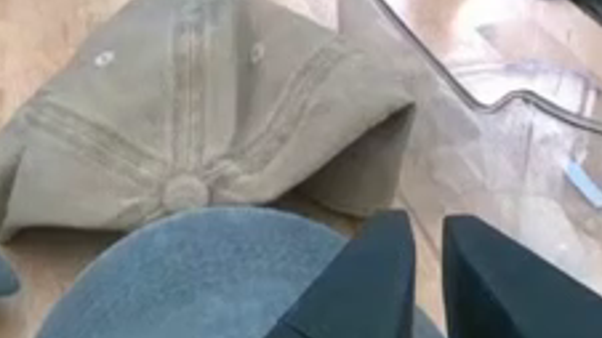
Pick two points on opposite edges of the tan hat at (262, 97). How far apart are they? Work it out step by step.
True size ~ 16.9 cm
Edges: (15, 114), (408, 88)
Apparent size = sqrt((408 - 15)**2 + (114 - 88)**2) = 394 px
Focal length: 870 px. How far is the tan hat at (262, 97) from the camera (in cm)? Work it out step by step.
Depth = focal length * true size / apparent size = 870 * 16.9 / 394 = 37.3 cm
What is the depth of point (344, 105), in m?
0.348
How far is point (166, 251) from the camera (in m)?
0.282
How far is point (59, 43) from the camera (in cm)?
50.5
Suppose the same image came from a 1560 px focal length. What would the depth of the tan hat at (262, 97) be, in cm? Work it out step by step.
Depth = focal length * true size / apparent size = 1560 * 16.9 / 394 = 66.9 cm
